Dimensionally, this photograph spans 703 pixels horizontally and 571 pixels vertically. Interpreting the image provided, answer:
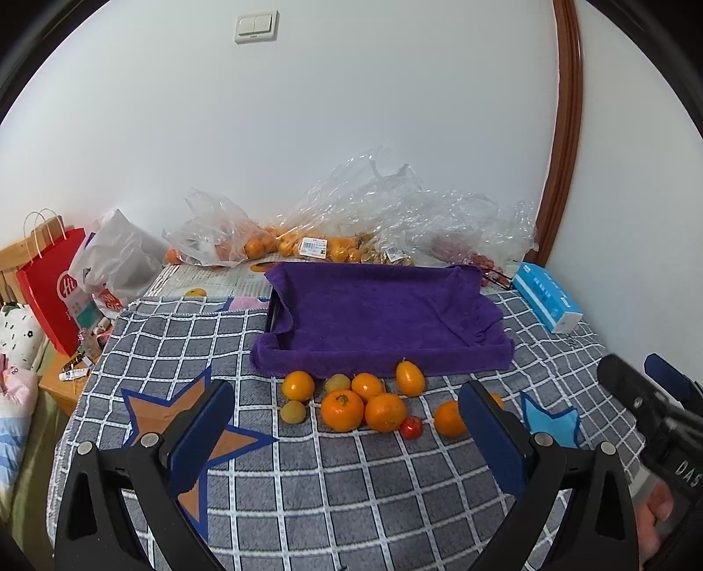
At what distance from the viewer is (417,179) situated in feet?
1.781

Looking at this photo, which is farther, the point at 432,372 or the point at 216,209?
the point at 216,209

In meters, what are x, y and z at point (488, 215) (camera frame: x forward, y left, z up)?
(0.420, -0.255, 0.165)

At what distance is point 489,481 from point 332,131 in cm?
62.5

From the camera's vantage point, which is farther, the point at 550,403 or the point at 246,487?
the point at 550,403

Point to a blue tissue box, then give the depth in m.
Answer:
[547, 301], 0.405 m

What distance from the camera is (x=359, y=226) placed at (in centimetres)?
53.2

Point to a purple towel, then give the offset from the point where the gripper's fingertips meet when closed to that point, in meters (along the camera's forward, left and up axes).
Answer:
(378,312), offset (0.279, -0.048, 0.025)

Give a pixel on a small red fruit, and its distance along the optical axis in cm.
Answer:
(412,427), 24.6 cm

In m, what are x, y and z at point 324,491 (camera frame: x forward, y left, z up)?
(0.197, 0.020, -0.162)

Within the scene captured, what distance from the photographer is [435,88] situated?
42.1 cm

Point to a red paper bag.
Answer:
[53,286]

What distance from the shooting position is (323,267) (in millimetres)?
449

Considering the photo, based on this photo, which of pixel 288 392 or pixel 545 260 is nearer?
pixel 288 392

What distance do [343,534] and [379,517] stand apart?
3.5 centimetres

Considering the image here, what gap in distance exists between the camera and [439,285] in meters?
0.468

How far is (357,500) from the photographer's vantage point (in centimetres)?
19.2

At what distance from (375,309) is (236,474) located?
299 mm

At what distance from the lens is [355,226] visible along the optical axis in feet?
1.743

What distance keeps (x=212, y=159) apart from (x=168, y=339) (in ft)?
1.296

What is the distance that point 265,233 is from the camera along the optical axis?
540 millimetres
